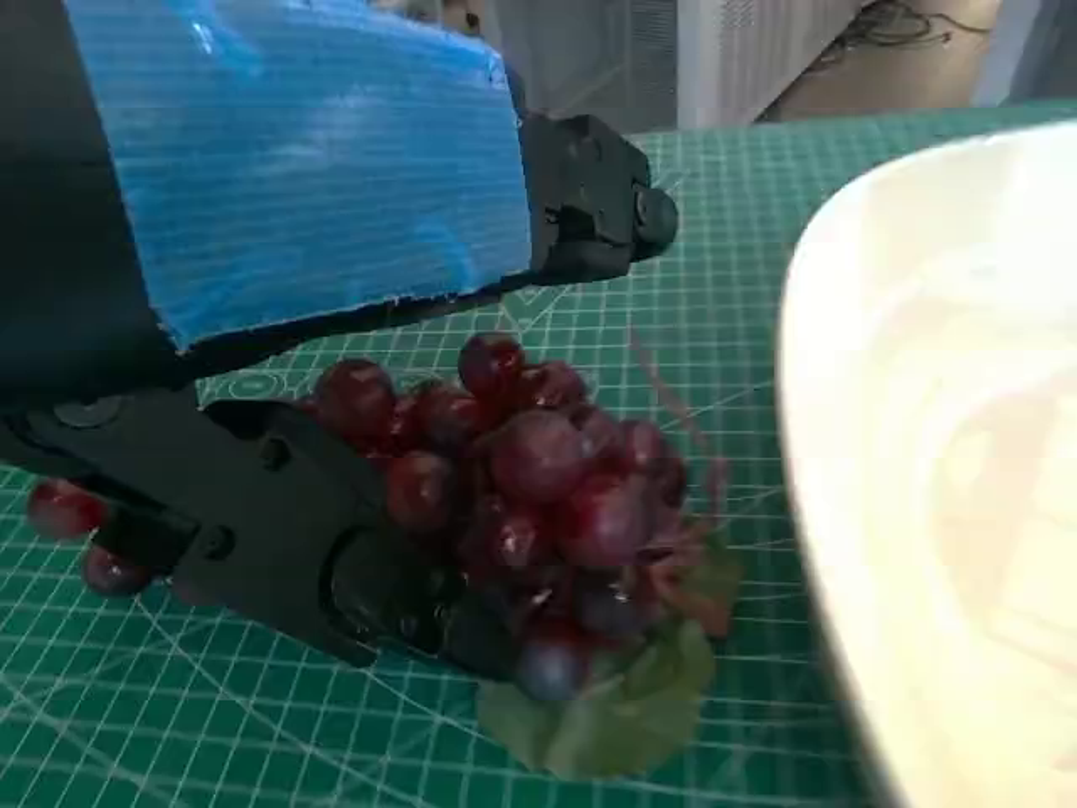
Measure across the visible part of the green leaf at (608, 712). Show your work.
Physical size ≈ 4.7 cm
Edges: (507, 746), (711, 678)
Size in the image = √((711 − 507)² + (746 − 678)²) = 215 px
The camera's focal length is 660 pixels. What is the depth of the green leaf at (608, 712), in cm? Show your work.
Depth = focal length × physical size ÷ size in the image = 660 × 4.7 ÷ 215 = 14.4 cm
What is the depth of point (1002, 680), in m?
0.14
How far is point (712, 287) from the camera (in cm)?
25.1
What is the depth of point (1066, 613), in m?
0.14
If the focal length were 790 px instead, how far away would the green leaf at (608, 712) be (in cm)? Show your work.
Depth = focal length × physical size ÷ size in the image = 790 × 4.7 ÷ 215 = 17.3 cm
